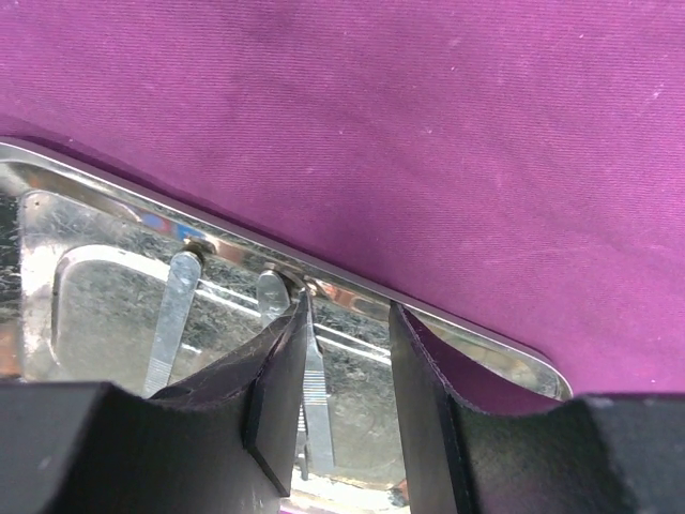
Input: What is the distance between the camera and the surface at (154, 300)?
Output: 16cm.
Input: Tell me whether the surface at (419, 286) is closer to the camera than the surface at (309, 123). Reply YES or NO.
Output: NO.
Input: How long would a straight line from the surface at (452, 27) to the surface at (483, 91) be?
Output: 2cm.
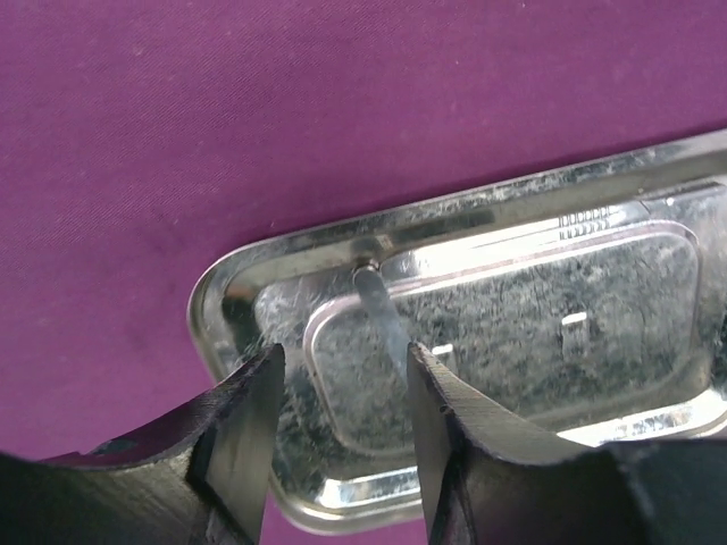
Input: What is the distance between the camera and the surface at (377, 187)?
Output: 16cm.
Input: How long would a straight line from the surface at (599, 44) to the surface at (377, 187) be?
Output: 9cm.
